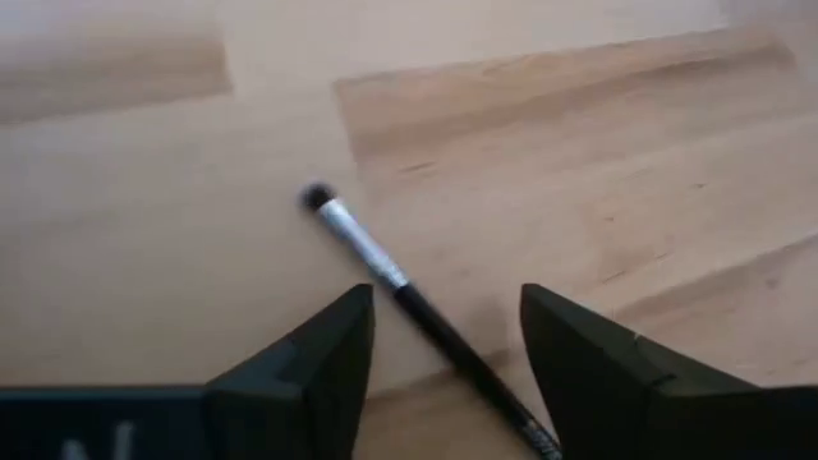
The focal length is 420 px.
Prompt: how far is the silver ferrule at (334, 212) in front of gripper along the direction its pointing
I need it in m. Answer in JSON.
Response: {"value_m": 0.015}

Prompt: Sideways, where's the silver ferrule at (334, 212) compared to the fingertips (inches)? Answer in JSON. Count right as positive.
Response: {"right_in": -1.3}

